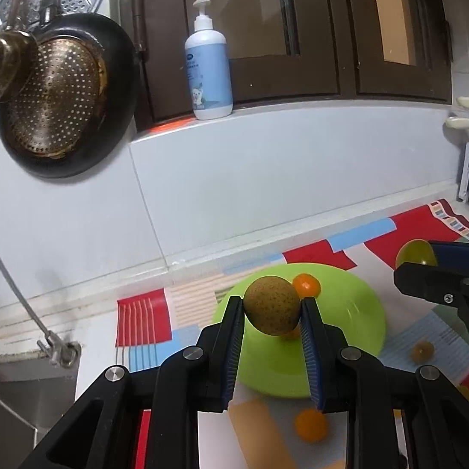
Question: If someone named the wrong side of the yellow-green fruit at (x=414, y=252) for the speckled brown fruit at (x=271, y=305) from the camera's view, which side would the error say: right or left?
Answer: Right.

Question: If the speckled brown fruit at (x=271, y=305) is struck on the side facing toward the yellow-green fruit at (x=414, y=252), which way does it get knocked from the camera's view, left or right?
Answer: Left.

